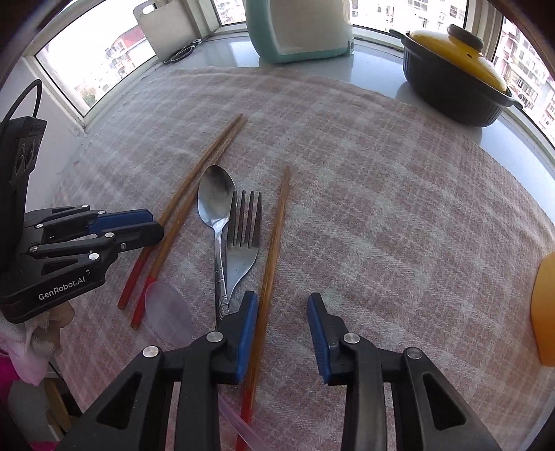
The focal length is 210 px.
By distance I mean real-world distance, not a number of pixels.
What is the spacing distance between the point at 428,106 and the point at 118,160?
1.338 ft

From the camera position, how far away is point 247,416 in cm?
10.4

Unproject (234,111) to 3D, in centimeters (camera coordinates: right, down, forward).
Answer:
(-5.0, -14.4, 20.0)

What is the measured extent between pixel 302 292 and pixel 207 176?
0.115 meters

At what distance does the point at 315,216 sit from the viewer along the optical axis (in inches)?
5.67

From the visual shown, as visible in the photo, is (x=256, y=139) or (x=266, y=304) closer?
(x=266, y=304)

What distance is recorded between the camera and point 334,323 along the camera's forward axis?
0.291ft

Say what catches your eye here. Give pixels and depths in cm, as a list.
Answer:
- separate chopstick (274, 243): 14.1 cm

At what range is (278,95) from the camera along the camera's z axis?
200 millimetres

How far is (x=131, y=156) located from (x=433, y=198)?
12.99 inches

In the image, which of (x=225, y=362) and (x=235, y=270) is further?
(x=235, y=270)

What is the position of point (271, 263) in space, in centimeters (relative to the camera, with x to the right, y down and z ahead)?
(-0.5, 1.4, 13.6)

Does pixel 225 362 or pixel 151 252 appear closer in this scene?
pixel 225 362

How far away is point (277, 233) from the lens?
0.468 feet

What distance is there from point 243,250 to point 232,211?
0.099ft

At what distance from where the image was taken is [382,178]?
14.6 cm

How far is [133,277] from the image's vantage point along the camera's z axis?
14.9 cm

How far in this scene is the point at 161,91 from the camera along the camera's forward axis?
0.273m
